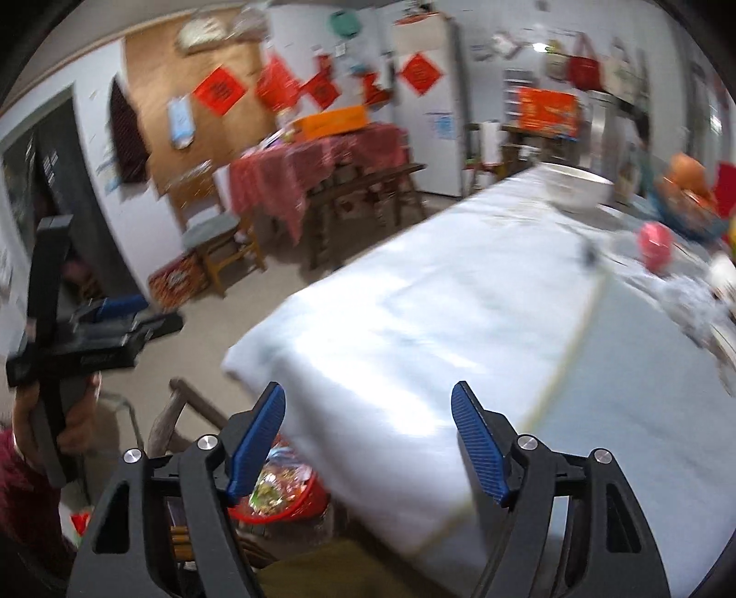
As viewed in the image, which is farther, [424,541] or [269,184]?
[269,184]

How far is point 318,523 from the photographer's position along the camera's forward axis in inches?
18.23

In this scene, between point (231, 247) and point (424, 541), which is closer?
point (424, 541)

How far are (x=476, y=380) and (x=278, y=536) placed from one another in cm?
56.9

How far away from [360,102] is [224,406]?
9.440 feet

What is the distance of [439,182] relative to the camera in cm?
238.0

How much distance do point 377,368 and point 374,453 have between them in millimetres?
54

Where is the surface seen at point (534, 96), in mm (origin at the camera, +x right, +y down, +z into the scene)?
(1138, -1489, 1268)

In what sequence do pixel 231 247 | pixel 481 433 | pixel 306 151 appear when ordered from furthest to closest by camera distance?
pixel 231 247 → pixel 306 151 → pixel 481 433

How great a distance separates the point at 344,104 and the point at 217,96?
1.267 metres

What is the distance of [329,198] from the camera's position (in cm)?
137.3

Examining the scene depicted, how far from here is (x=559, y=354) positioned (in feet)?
0.491

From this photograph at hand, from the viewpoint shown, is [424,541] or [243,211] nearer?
[424,541]

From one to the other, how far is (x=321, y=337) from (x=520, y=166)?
2173 mm

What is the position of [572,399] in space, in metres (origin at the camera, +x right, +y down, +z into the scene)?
(0.115, 0.049, 0.124)

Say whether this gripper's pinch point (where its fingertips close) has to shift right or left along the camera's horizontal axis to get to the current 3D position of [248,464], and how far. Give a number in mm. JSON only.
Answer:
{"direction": "left", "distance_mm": 38}

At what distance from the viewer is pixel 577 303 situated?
7.14 inches

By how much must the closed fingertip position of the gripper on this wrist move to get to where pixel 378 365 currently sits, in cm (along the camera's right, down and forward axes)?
(0.4, -0.4, 4.0)

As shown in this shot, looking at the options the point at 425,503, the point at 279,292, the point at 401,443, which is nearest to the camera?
the point at 425,503

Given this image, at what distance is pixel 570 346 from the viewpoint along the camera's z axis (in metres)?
0.153

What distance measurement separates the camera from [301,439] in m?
0.164

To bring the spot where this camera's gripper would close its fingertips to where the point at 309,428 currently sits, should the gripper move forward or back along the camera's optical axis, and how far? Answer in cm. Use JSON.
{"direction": "forward", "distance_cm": 2.9}

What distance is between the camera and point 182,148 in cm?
137.1

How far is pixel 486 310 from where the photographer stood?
0.193 meters

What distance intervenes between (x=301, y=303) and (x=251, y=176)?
1.590 m

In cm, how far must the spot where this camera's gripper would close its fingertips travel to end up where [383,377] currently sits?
3.3

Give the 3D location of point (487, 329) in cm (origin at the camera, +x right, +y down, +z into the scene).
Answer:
(7.9, 1.2, 17.9)
